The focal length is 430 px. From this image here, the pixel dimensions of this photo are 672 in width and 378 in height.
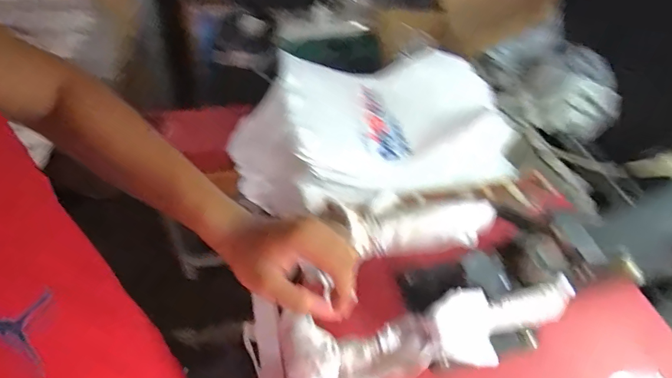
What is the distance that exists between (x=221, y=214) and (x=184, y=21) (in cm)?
159.1

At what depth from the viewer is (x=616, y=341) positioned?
50.9cm

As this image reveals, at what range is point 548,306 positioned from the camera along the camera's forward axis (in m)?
0.41

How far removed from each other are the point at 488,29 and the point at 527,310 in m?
1.00

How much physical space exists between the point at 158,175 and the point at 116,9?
1.58 metres

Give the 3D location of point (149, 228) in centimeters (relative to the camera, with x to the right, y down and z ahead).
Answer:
(-66.9, 14.1, 153.6)

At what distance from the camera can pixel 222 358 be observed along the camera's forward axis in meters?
1.39

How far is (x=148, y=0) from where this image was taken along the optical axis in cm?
169.1

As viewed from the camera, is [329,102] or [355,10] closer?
[329,102]

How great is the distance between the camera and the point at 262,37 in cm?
144.9

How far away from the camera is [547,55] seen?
1.11 m

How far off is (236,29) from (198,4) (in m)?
0.30

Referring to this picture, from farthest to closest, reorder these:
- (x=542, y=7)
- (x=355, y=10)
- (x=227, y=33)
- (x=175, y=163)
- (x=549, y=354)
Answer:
(x=227, y=33) → (x=355, y=10) → (x=542, y=7) → (x=549, y=354) → (x=175, y=163)

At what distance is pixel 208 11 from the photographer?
5.550ft

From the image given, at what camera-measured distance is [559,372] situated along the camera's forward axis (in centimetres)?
48.6

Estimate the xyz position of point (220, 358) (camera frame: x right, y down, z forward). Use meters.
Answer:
(-0.373, 0.548, 1.387)

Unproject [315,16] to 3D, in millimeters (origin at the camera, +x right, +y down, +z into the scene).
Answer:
(-63, -531, 1319)

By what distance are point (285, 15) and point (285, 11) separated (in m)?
0.01

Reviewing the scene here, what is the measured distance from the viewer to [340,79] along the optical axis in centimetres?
94.2

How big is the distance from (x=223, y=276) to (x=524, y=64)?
117.9cm

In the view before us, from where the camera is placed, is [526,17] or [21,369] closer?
[21,369]

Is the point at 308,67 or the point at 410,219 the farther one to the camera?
the point at 308,67

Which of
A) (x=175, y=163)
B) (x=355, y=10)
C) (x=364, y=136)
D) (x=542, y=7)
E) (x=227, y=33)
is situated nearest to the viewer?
(x=175, y=163)
